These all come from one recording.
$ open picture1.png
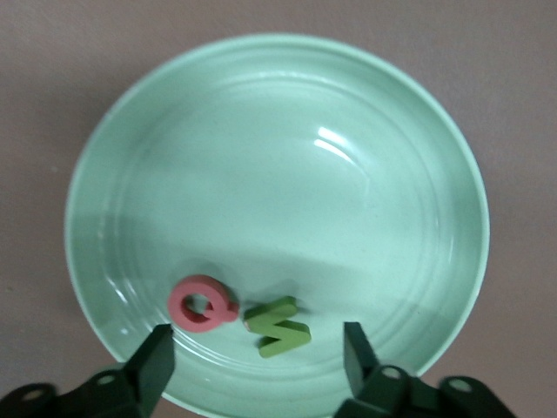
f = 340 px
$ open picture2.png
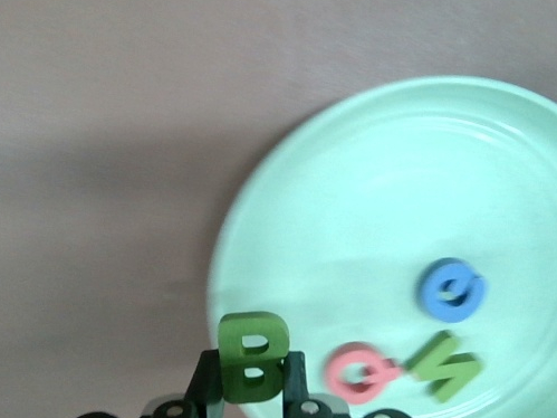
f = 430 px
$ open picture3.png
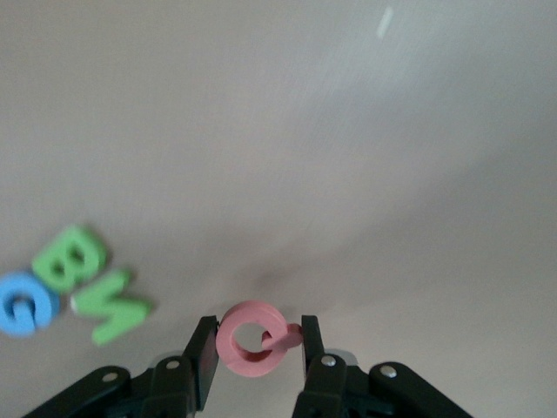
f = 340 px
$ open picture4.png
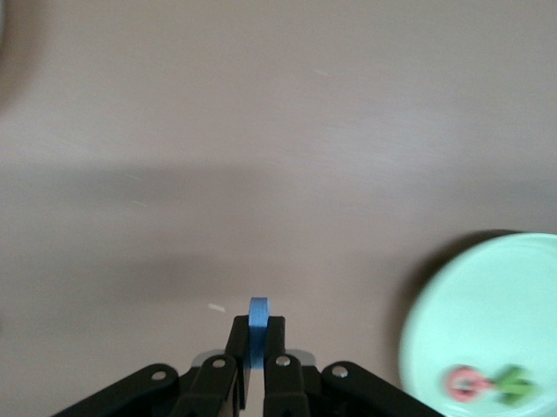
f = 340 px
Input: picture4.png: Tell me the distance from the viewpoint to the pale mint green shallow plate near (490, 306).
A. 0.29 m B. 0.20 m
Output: A
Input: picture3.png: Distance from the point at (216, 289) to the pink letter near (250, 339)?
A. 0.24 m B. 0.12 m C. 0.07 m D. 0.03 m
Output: D
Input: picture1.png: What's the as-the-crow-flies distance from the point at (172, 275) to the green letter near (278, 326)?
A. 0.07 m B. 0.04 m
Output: A
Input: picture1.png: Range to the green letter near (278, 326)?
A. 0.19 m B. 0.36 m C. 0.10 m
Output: A
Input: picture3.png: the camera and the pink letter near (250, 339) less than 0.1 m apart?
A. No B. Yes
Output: A
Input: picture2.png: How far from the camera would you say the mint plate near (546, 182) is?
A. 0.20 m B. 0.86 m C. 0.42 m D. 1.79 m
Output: A
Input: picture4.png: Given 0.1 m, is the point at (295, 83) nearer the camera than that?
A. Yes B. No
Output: B
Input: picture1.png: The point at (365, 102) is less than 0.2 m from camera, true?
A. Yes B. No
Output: A
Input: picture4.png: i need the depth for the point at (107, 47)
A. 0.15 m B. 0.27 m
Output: B
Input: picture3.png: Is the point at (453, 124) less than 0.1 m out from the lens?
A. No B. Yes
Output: A
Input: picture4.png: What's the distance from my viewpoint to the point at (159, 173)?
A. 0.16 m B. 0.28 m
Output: B
